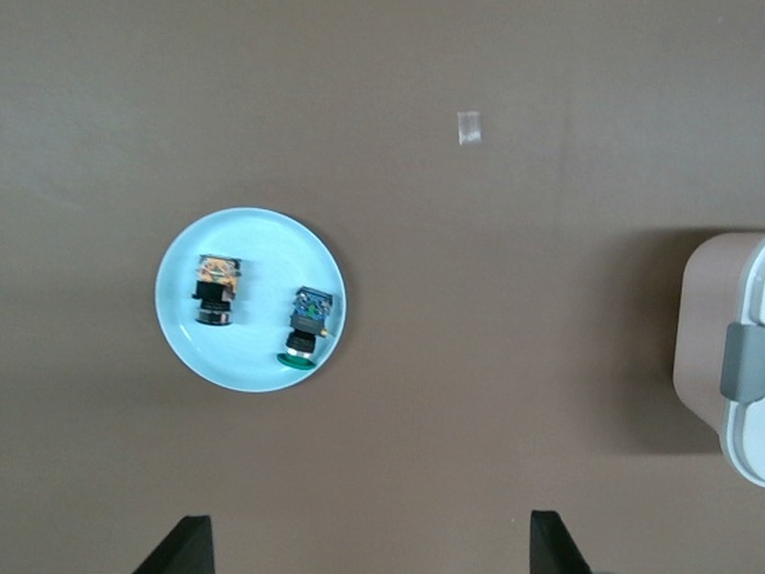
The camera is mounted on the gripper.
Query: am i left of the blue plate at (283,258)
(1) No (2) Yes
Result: (1)
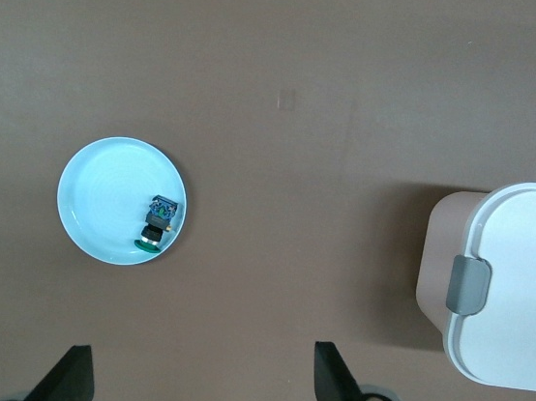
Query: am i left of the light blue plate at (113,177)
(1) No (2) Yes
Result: (1)
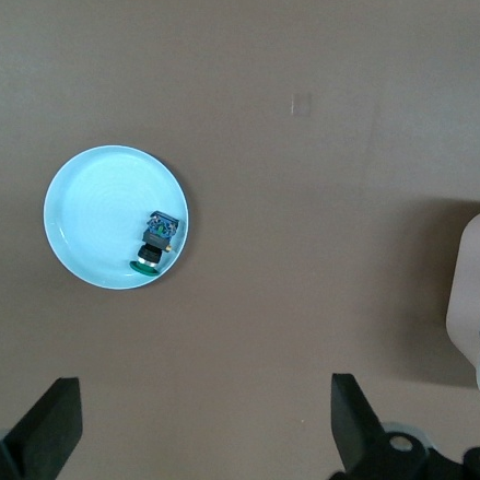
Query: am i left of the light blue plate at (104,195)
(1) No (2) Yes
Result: (1)
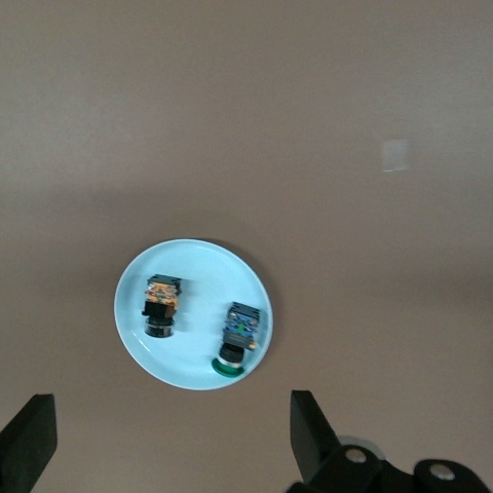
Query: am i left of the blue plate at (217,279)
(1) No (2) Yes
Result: (2)
